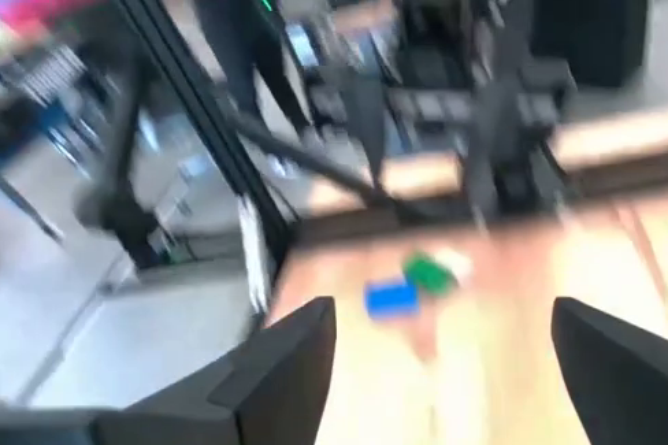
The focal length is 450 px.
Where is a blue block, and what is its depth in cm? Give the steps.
Position in the image: (390, 296)
Edge pixels: (364, 302), (417, 295)
Apparent span = sqrt((417 - 364)^2 + (302 - 295)^2) = 53 px
Physical span ≈ 6.6 cm
Distance from the camera = focal length * physical span / apparent span = 450 * 6.6 / 53 = 56.0 cm
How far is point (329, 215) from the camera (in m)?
0.70
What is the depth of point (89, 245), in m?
2.62
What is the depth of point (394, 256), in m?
0.61
